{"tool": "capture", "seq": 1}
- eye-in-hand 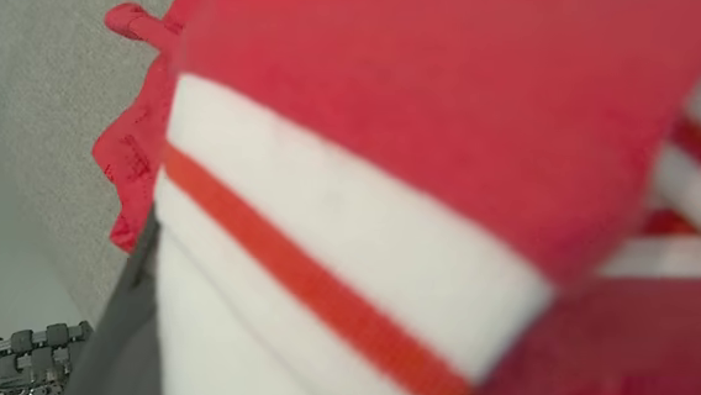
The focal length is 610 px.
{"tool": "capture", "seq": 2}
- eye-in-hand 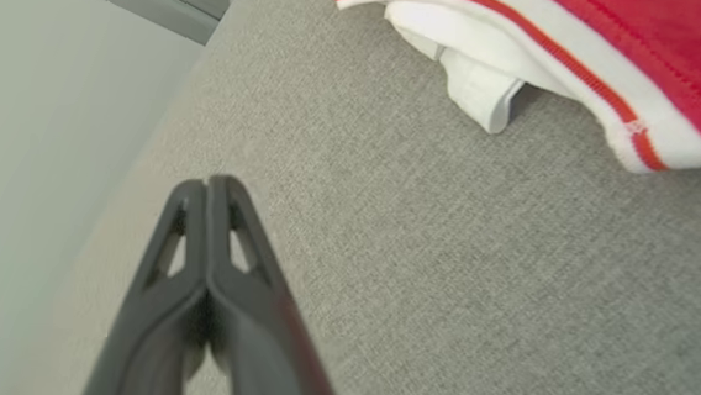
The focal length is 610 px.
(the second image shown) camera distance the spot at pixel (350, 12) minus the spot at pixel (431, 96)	4.7 centimeters
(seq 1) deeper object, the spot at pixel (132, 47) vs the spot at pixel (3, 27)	the spot at pixel (3, 27)
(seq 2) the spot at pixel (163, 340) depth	6.8 centimeters
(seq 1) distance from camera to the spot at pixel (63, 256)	28.9 centimeters
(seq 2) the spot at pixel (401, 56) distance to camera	23.5 centimeters
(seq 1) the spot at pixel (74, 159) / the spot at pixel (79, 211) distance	2.7 centimeters
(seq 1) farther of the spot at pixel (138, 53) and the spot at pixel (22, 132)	the spot at pixel (22, 132)
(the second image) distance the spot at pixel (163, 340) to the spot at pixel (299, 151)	19.8 centimeters
